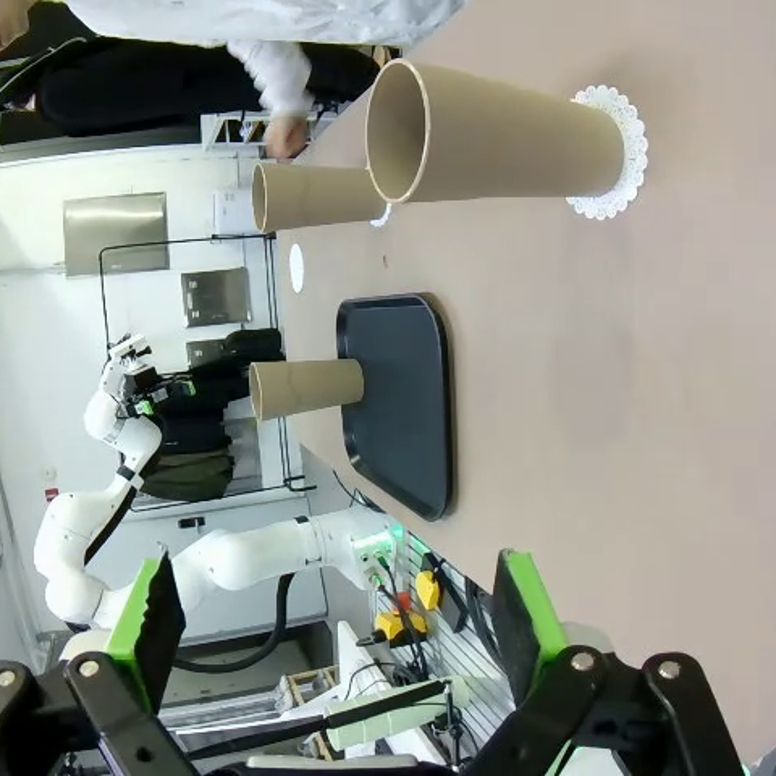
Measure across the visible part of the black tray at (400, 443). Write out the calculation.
Actual size ~ 26.3 cm
Edge pixels: (389, 297), (402, 504)
Size in the image = sqrt((402 - 389)**2 + (504 - 297)**2) = 207 px
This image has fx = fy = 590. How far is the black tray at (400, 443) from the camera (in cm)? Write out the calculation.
Distance = focal length * actual size / size in the image = 590 * 26.3 / 207 = 75.0 cm
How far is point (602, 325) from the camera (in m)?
0.385
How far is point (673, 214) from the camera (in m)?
0.304
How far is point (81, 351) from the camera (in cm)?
425.8
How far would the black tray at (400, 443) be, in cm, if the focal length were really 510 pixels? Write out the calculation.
Distance = focal length * actual size / size in the image = 510 * 26.3 / 207 = 64.8 cm
